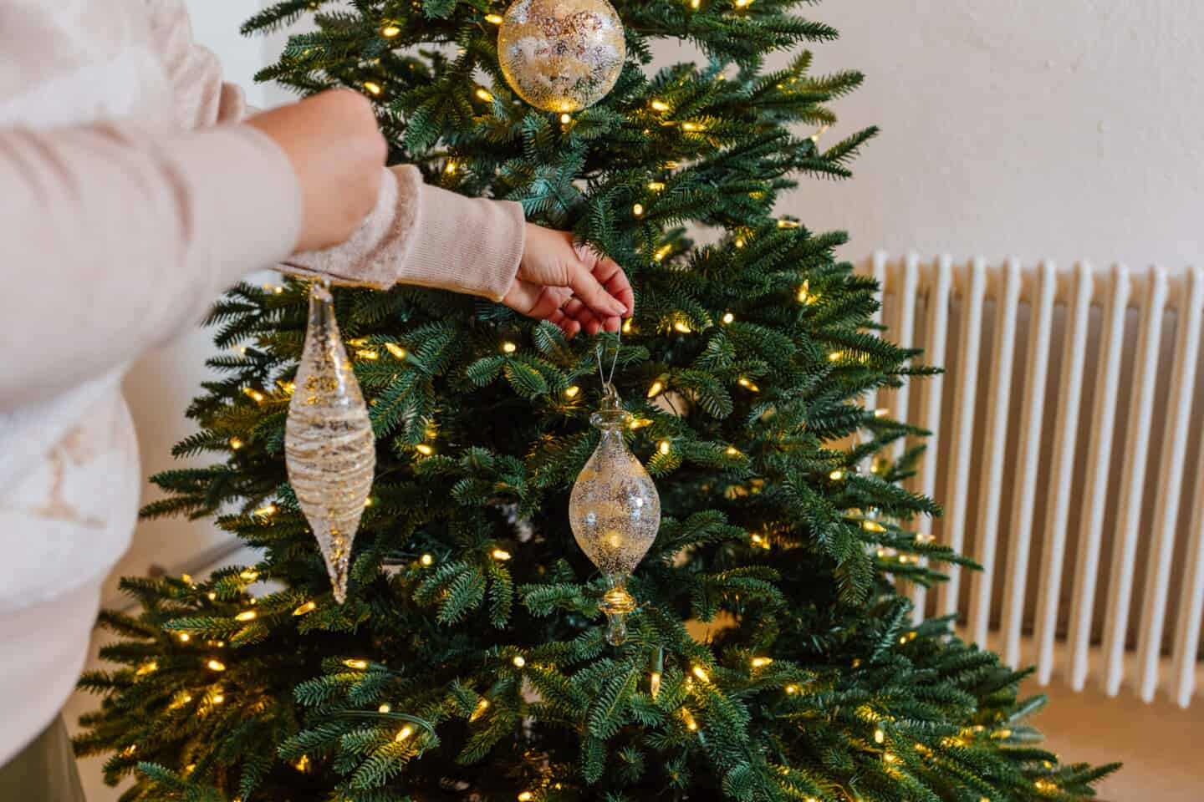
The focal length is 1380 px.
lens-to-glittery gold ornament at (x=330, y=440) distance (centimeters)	96
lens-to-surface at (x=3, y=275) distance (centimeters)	68
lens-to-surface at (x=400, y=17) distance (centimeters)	135
